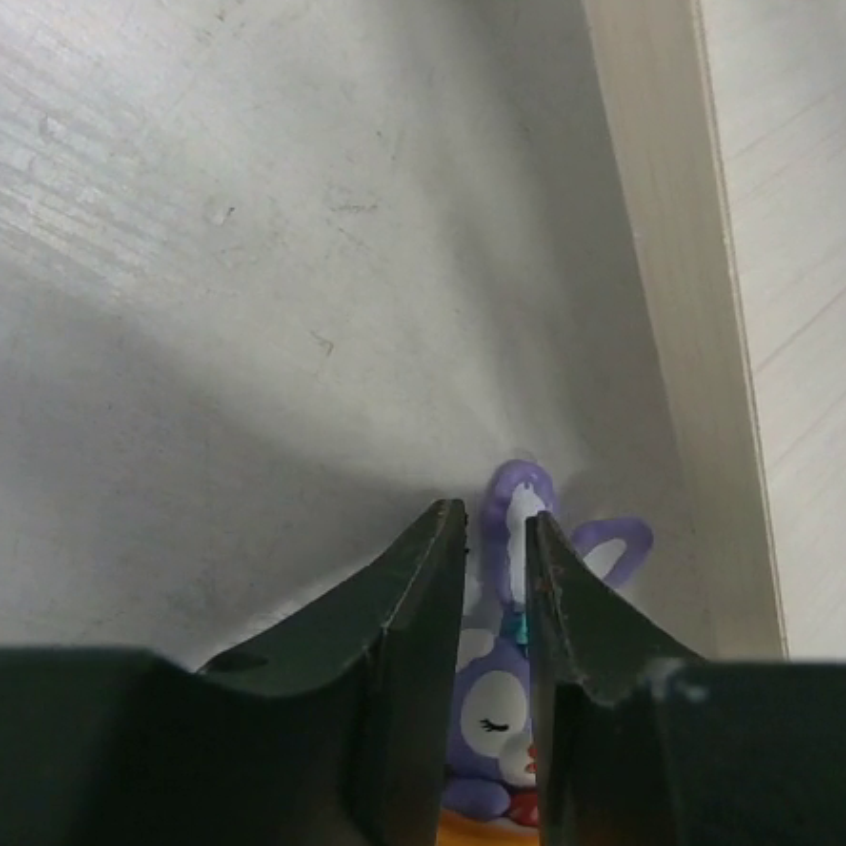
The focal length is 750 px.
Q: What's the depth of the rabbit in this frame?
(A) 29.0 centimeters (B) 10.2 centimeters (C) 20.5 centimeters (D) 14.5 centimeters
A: D
